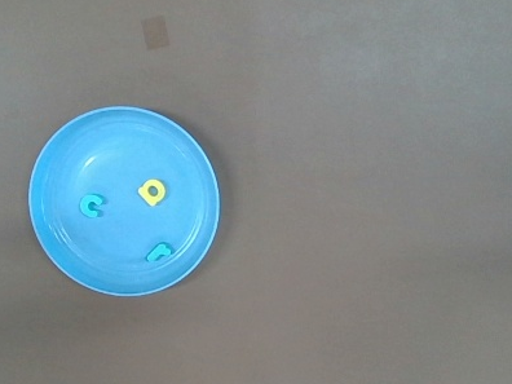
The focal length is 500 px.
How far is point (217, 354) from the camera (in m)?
0.573
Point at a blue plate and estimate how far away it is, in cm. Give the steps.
Pixel: (122, 185)
Edges: (56, 133), (191, 268)
Apparent size = √((191 - 56)² + (268 - 133)²) = 191 px
Real size ≈ 19.6 cm
Depth = focal length × real size / apparent size = 500 × 19.6 / 191 = 51.3 cm
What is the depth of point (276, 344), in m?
0.569
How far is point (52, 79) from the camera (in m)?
0.516
